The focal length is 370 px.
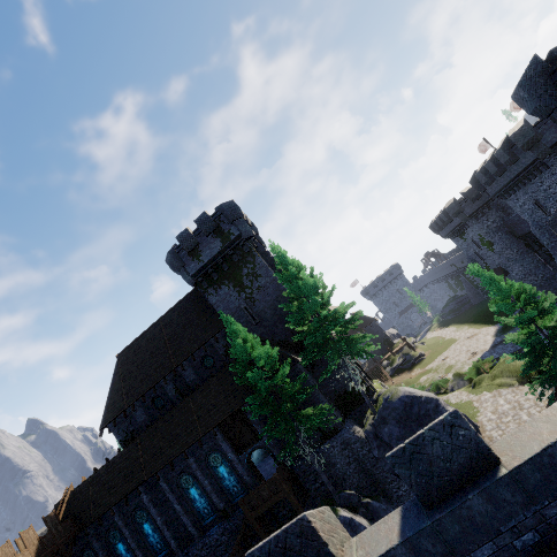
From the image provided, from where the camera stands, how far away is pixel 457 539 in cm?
536

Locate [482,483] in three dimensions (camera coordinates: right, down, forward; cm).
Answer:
(296, 303, 549)

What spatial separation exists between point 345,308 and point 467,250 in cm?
4142

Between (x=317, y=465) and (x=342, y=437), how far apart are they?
365cm

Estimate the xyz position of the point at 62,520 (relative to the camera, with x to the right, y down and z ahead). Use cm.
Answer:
(-1860, 2089, 2924)

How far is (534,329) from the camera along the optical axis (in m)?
23.9

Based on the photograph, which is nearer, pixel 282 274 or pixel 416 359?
pixel 282 274

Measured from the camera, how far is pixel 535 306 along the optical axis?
23.2 metres

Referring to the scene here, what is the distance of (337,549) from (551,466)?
3497 mm

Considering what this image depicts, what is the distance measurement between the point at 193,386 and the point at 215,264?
35.3 feet

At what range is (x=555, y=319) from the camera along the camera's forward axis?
23.0 m

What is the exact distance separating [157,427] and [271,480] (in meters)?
11.6

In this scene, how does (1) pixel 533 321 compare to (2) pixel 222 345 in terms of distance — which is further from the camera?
(2) pixel 222 345

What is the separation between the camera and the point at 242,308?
103ft

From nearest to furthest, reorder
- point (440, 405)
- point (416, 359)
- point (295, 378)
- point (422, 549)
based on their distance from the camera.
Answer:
point (422, 549) → point (440, 405) → point (295, 378) → point (416, 359)

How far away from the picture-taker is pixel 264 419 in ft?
88.5

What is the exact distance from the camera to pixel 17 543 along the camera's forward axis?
25.8 meters

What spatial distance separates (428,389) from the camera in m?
39.8

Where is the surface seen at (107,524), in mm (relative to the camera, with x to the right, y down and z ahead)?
(-14005, 20130, 28042)

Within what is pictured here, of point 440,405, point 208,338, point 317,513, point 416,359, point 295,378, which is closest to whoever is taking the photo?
point 317,513

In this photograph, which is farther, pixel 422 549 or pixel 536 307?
pixel 536 307

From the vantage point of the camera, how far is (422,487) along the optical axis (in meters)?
5.77

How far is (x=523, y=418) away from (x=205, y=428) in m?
21.7
